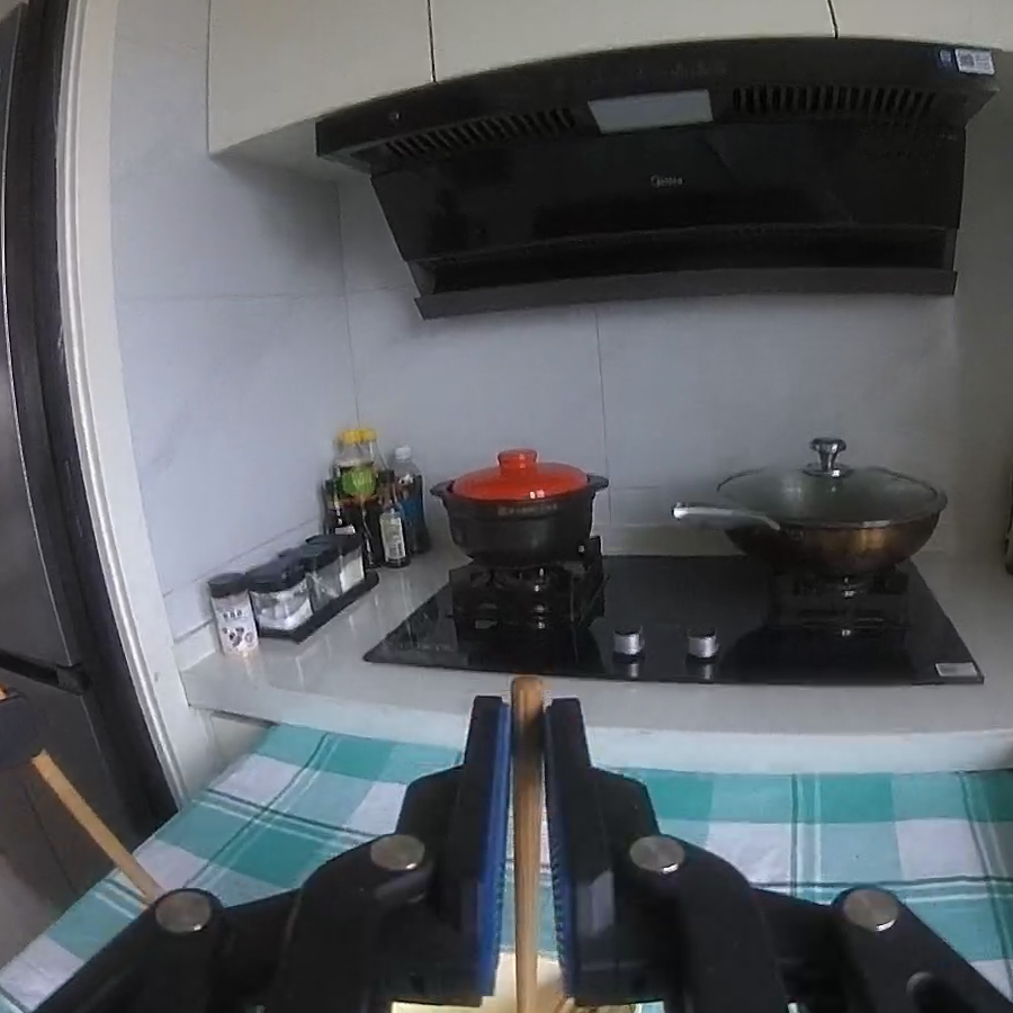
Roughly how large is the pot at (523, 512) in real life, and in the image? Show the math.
Real size ~ 20.0 cm
Edge pixels: (446, 508), (592, 508)
Size in pixels = 592 - 446 = 146 px
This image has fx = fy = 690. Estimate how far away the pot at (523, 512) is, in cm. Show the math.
Depth = focal length * real size / size in pixels = 690 * 20.0 / 146 = 94.5 cm
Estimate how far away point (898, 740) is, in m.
0.58
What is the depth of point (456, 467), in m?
1.29
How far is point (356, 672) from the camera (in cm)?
83.3
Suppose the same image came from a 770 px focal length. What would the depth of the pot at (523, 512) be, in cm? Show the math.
Depth = focal length * real size / size in pixels = 770 * 20.0 / 146 = 105.5 cm
